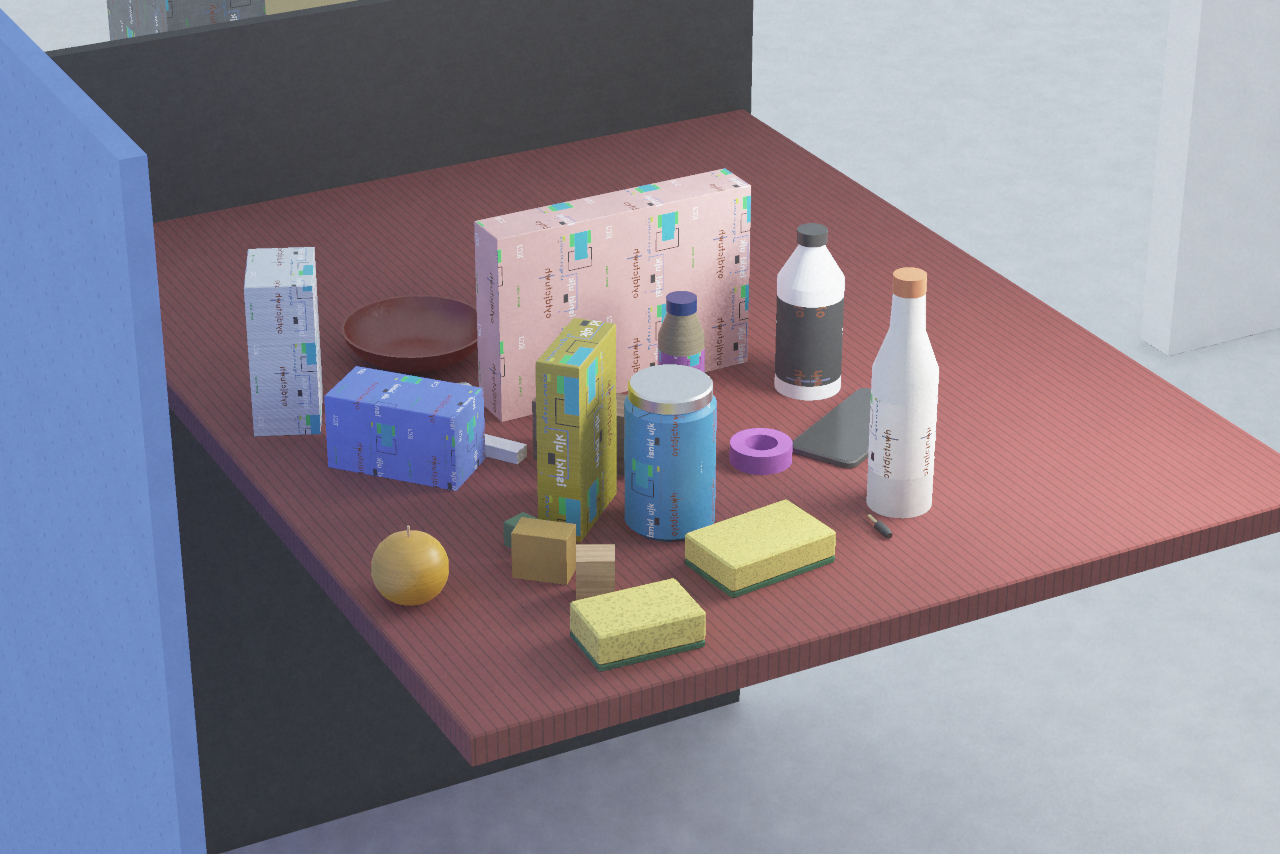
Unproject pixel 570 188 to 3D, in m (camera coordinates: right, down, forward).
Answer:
(-0.081, -0.277, 3.287)

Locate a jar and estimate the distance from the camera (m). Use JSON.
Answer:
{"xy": [669, 452], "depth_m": 2.503}

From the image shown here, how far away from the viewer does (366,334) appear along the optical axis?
9.528 feet

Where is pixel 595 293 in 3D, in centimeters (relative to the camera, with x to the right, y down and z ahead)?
(-4.3, -13.0, 275.1)

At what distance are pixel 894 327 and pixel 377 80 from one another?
95.4cm

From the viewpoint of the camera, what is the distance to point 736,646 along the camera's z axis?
239.3 cm

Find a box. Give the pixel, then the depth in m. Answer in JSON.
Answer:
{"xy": [577, 424], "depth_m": 2.495}

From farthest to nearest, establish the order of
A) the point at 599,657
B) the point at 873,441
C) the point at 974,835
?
the point at 974,835, the point at 873,441, the point at 599,657

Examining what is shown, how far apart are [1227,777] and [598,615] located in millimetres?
1637

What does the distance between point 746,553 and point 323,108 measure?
3.318 ft

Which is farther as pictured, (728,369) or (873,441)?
(728,369)

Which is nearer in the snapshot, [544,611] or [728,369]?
[544,611]

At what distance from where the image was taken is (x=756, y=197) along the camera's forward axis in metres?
3.263

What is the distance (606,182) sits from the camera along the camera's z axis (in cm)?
330.3

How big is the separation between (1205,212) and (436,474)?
8.109 feet

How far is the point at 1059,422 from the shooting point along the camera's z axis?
2.761 metres

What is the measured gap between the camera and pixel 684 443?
2501 mm

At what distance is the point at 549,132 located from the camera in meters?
3.395

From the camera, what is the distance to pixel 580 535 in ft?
8.352
